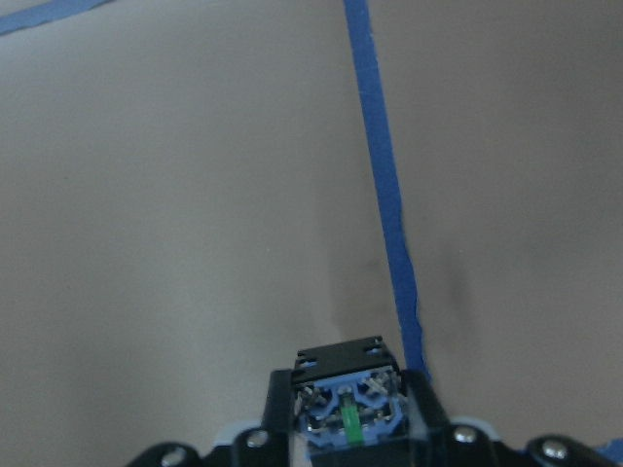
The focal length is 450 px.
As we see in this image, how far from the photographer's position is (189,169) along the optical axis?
0.204 meters

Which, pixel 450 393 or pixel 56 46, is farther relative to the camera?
pixel 56 46

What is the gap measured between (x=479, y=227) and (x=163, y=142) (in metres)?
0.143

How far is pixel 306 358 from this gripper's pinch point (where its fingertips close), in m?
0.020

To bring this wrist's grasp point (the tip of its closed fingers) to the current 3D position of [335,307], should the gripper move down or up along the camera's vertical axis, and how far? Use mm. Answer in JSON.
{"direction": "up", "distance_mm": 26}

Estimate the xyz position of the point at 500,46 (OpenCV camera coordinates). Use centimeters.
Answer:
(7.5, -7.6, 18.1)

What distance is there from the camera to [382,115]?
0.620 ft

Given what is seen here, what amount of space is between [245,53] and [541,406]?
0.633 ft

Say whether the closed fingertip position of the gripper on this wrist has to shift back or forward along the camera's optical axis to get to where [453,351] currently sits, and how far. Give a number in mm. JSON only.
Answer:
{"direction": "forward", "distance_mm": 27}

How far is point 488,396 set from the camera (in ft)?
0.610

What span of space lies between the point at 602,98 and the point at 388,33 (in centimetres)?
8.8

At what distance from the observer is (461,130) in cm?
18.4

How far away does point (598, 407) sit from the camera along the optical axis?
17.9 cm

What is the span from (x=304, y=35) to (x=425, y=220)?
94 mm

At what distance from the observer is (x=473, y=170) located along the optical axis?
18.4cm

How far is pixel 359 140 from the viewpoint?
19.1 cm

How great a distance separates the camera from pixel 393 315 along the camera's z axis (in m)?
0.191

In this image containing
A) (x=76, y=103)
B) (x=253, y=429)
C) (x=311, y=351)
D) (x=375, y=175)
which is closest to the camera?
(x=253, y=429)

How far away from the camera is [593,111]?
0.176m

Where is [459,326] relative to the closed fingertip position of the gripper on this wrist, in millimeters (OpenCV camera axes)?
(49, -20, 26)

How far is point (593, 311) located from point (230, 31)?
0.191 metres

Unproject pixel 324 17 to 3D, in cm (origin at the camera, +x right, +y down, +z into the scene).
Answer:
(0.5, -9.3, 19.2)

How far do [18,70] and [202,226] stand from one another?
0.392ft

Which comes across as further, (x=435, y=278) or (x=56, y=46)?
(x=56, y=46)

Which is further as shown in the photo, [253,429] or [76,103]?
[76,103]

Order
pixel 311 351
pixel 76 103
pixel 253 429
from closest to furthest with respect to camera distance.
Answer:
pixel 253 429, pixel 311 351, pixel 76 103

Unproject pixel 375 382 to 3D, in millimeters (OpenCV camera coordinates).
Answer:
(20, 47, 144)
